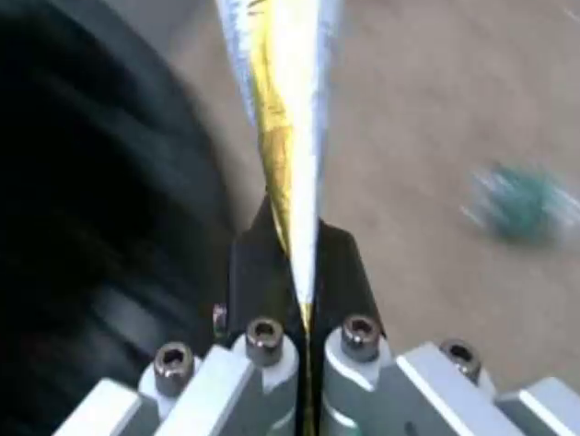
distant one of the point at (501, 54), the point at (343, 370)	the point at (501, 54)
camera-to-point at (377, 253) distance	0.610 meters
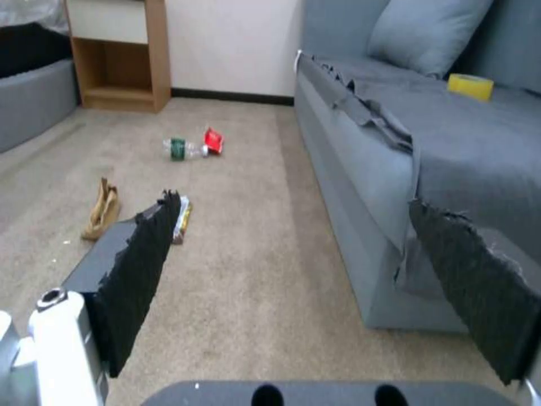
distant one of the point at (149, 100), the point at (322, 142)	the point at (149, 100)
camera-to-point at (234, 44) distance	1.748 meters
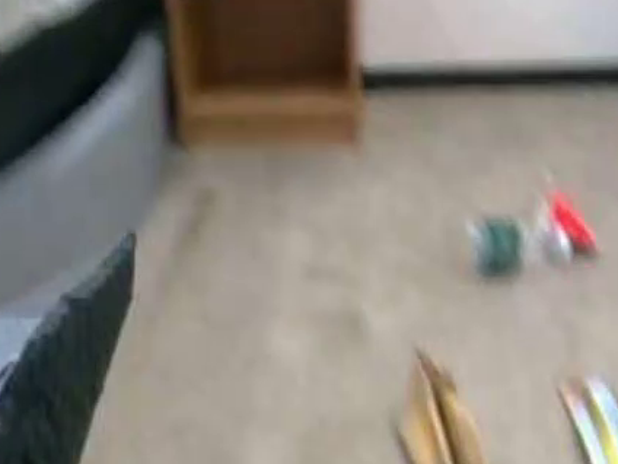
distant one of the point at (490, 245), the point at (368, 193)	the point at (368, 193)
camera-to-point at (277, 231) distance	1.290 meters
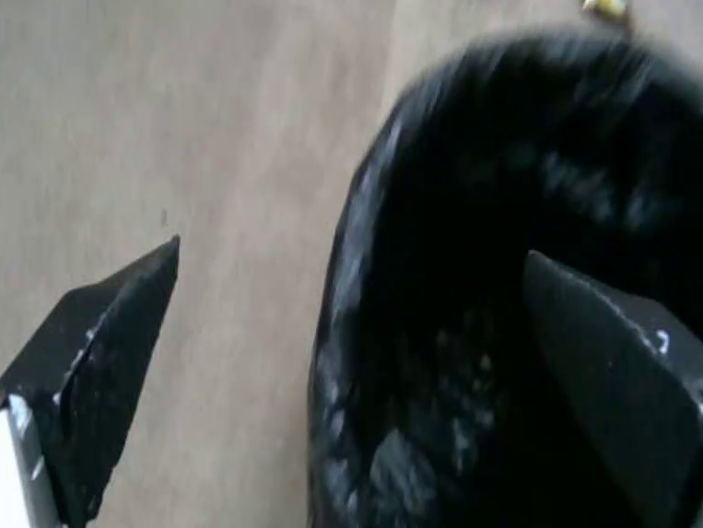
distant one of the point at (4, 265), the point at (331, 344)	the point at (4, 265)
camera-to-point at (262, 293) distance	0.436 meters
